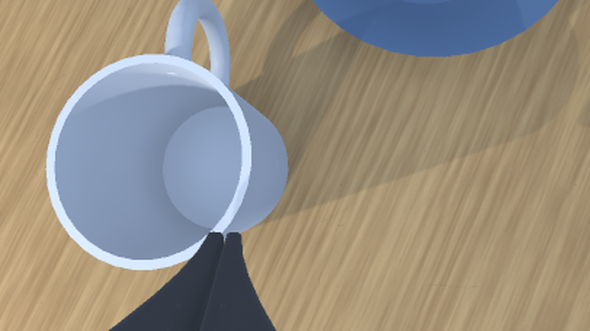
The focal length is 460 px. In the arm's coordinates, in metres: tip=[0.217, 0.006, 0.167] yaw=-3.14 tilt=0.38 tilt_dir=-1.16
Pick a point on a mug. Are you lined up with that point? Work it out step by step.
Mug: at (163, 153)
Where the gripper would land: (275, 218)
Error right in the picture: about -0.061 m
Error up in the picture: about 0.032 m
Picture right, in the arm's axes = (cos(yaw), sin(yaw)) = (cos(-3.14), sin(-3.14)) = (-1.000, -0.002)
Picture up, in the arm's axes = (-sin(yaw), cos(yaw)) = (0.002, -1.000)
Move = error right * picture right + error up * picture up = -0.061 * (-1.000, -0.002) + 0.032 * (0.002, -1.000) = (0.061, -0.032) m
Goal = tip + move = (0.217, 0.006) + (0.061, -0.032) = (0.278, -0.026) m
Distance to move = sqrt(0.061^2 + (-0.032)^2) = 0.069 m
Lined up (within 0.02 m)? 0.069 >= 0.02, so no
